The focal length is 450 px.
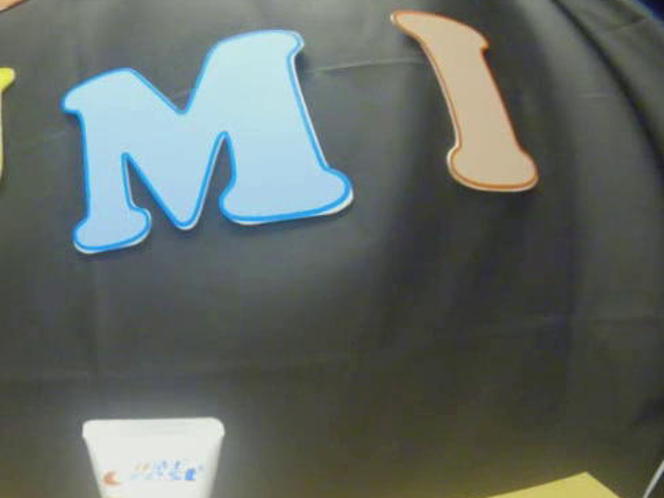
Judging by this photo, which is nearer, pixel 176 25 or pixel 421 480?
pixel 421 480

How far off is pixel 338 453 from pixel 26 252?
0.497 m

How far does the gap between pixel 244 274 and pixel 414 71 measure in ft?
1.274

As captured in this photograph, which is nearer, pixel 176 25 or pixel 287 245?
pixel 287 245

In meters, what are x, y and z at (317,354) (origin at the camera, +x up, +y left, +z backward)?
(-0.132, 0.014, -0.481)

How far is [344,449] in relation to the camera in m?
0.469

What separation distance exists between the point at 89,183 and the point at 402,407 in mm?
500

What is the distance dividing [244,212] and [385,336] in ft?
0.735

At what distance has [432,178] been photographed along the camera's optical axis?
52.2 centimetres

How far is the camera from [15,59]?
535 millimetres

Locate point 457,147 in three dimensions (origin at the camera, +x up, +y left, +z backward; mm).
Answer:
(148, -169, -526)

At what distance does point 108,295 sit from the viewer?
1.544 ft

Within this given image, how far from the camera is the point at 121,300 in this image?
0.471 m

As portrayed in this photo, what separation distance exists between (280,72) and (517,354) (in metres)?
0.483

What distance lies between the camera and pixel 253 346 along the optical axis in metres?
0.475

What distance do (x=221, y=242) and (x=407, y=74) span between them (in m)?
0.362

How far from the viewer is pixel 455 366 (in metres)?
0.500

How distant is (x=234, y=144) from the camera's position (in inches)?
20.11

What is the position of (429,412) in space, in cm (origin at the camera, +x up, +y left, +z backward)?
(-20.7, -13.0, -48.9)

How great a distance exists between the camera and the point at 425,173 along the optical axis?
52.2 centimetres
